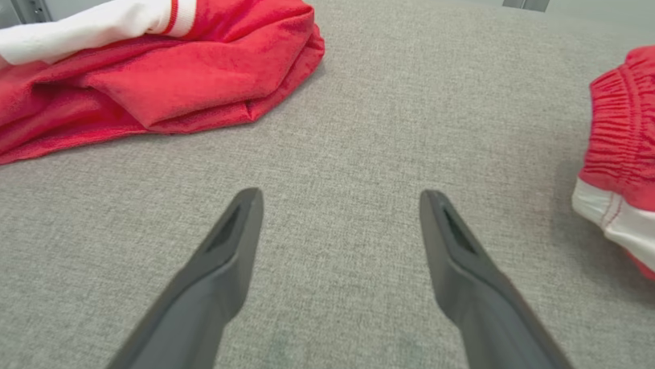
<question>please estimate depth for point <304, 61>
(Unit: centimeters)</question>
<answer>23.8 centimeters from the camera.</answer>
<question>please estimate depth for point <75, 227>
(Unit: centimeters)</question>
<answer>Point <75, 227> sits about 17.4 centimeters away.</answer>
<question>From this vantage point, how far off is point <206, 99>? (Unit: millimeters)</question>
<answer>About 203 millimeters from the camera.</answer>
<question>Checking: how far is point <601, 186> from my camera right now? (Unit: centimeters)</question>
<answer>Looks like 14.7 centimeters.</answer>
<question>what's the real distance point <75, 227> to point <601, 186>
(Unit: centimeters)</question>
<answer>It comes to 21.8 centimeters.</answer>
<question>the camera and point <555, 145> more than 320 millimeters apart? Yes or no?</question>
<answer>No</answer>
